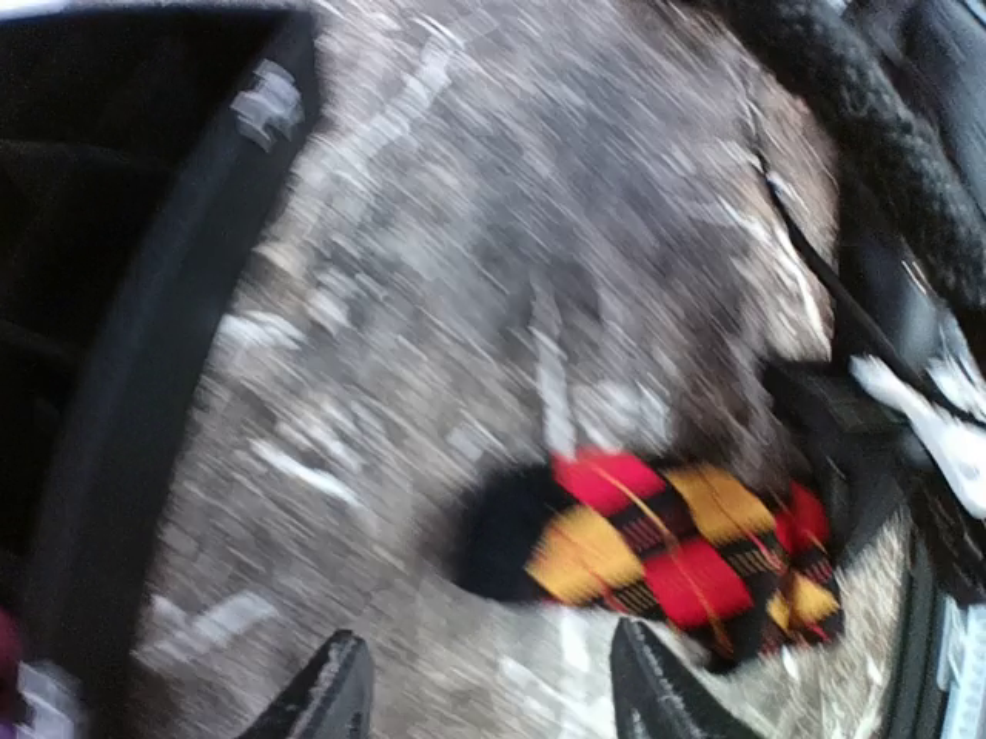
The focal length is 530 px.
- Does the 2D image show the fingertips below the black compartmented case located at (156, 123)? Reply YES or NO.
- YES.
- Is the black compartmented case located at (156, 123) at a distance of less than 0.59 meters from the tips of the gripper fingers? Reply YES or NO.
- YES.
